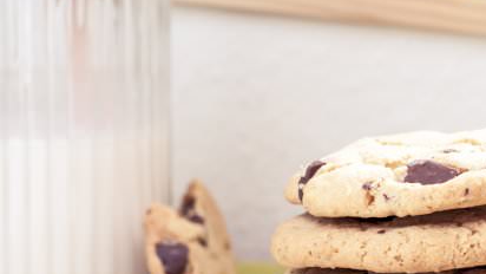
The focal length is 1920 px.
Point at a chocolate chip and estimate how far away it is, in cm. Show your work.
Location: (429, 173)
Endpoints: (406, 173), (460, 173)
Size in pixels = 460 − 406 = 54 px
Physical size ≈ 1.2 cm
Distance = focal length × physical size ÷ size in pixels = 1920 × 1.2 ÷ 54 = 42.7 cm
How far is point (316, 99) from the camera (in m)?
0.69
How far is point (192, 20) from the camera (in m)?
0.69
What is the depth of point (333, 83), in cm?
69.1
